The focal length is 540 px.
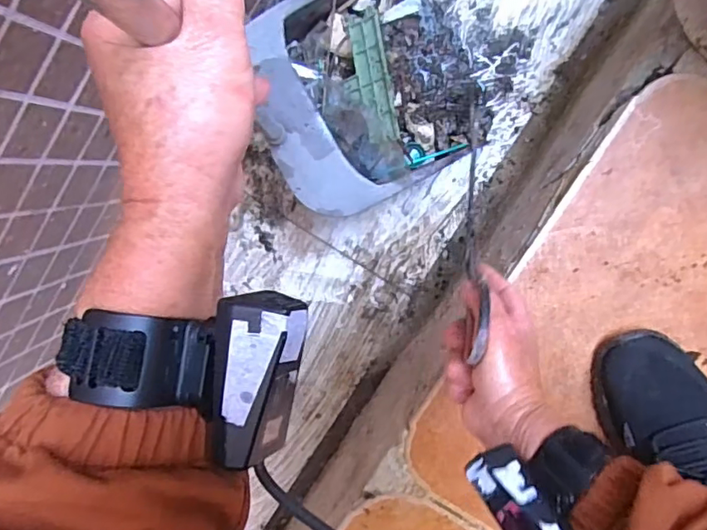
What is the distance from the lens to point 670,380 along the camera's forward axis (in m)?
0.49

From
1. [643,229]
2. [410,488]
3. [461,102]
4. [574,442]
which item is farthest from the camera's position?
[461,102]

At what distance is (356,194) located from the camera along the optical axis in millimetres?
625

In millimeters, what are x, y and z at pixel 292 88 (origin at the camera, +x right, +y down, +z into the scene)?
(-68, -199, 605)

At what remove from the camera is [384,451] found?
1.903 feet

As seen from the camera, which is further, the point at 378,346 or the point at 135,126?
the point at 378,346

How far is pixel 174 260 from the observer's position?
0.22m

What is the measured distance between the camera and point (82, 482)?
0.19 m

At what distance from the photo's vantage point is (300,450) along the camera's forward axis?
31.96 inches

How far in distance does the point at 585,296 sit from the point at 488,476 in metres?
0.27

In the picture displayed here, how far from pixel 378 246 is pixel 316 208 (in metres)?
0.15

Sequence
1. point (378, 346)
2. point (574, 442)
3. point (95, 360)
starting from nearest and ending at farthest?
point (95, 360), point (574, 442), point (378, 346)

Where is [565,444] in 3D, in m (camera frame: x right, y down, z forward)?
(0.135, 0.113, 0.343)

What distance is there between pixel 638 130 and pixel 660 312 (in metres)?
0.18

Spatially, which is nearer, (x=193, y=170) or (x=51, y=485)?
(x=51, y=485)

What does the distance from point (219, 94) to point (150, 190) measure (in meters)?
0.05

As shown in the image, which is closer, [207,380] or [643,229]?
[207,380]

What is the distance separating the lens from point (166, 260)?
0.723ft

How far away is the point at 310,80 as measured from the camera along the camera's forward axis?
614mm

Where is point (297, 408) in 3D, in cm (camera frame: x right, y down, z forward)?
(-7.9, 20.7, 80.1)

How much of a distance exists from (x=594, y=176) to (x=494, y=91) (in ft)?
0.82

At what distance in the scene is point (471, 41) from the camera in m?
0.69

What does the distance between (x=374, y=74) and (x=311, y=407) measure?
47.0 cm
